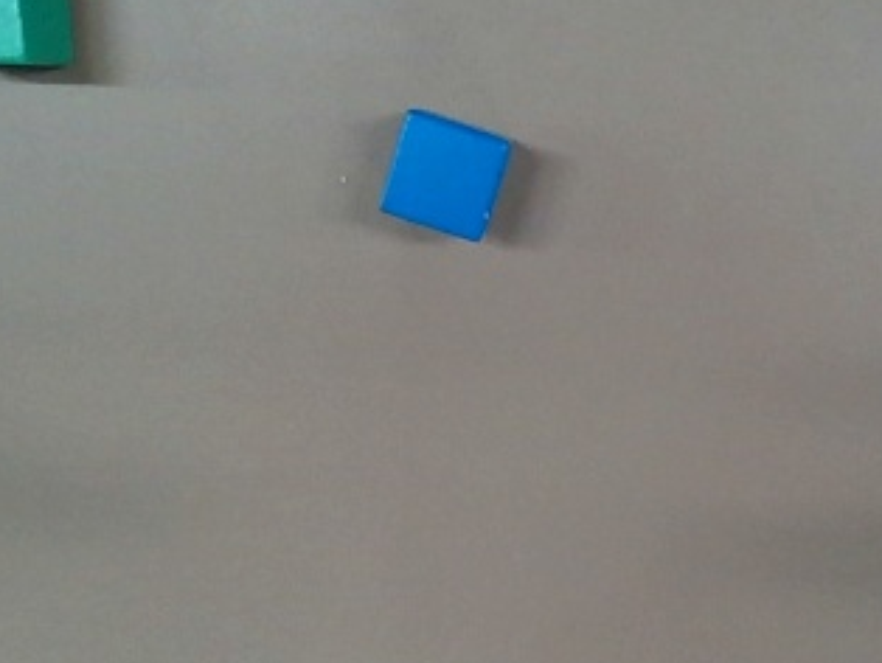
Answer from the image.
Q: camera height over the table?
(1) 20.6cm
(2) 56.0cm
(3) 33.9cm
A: (2) 56.0cm
